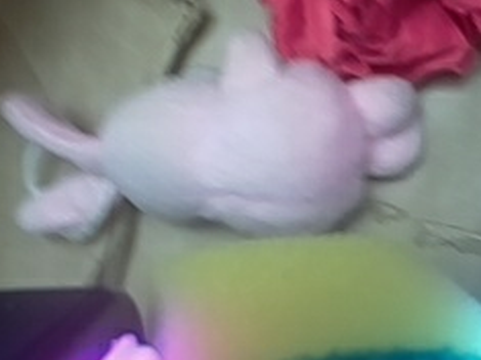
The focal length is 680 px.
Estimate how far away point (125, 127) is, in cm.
16.0
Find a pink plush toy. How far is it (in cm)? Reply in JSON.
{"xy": [267, 148], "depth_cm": 15.3}
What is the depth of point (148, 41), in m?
0.193
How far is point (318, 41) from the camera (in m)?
0.159
